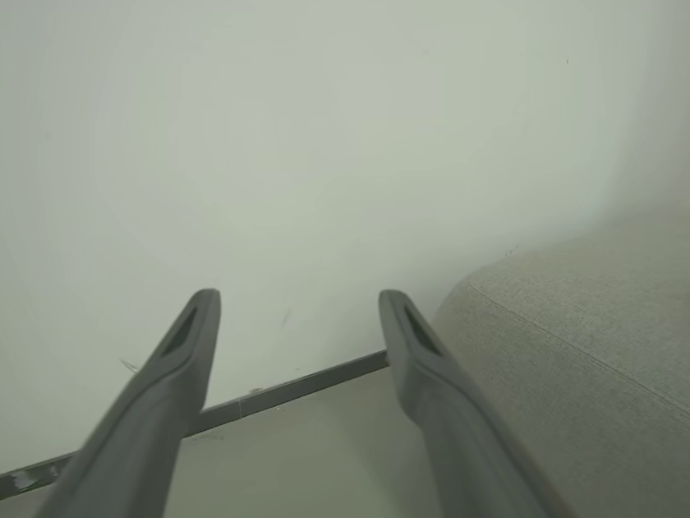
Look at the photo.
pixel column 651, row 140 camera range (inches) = 42.3
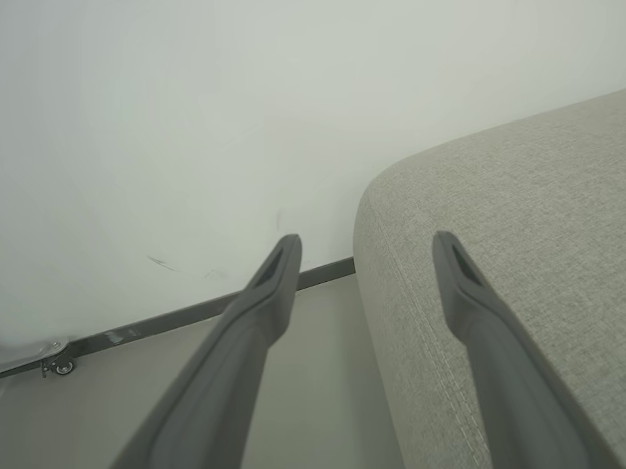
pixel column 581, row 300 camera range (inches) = 6.2
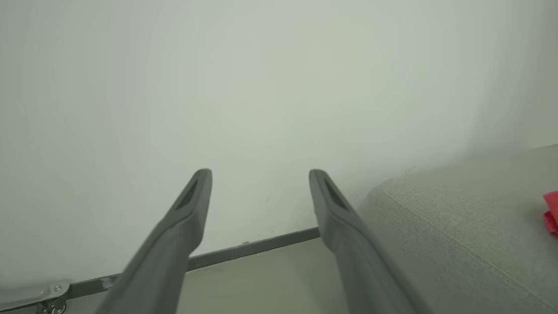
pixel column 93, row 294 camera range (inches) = 26.2
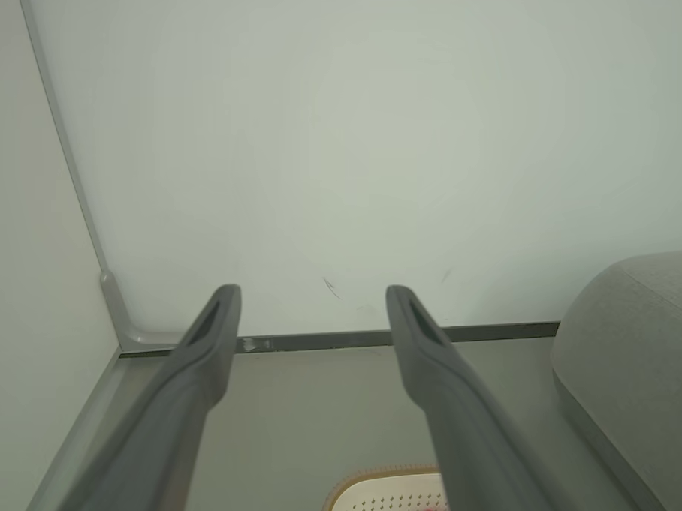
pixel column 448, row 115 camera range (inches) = 28.1
